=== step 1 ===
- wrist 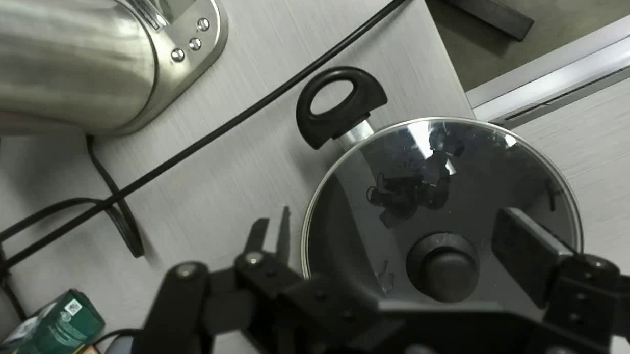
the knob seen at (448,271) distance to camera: 28.8 centimeters
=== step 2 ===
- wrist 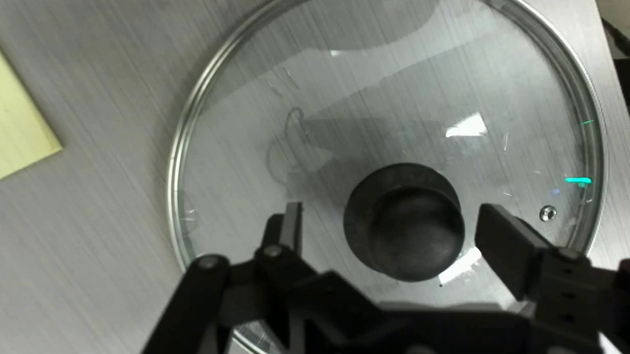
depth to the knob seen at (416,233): 17.6 centimeters
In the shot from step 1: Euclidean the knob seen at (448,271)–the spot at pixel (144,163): 38.3 centimeters
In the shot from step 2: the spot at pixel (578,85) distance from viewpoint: 21.6 centimeters
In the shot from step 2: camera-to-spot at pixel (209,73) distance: 20.6 centimeters
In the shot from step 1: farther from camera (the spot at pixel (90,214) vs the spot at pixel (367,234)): the spot at pixel (90,214)
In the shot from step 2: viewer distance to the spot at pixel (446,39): 20.8 centimeters
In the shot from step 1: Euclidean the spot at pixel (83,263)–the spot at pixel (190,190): 19.5 centimeters
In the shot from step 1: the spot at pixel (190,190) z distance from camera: 48.1 centimeters
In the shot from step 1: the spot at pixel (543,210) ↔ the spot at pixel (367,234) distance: 15.0 centimeters
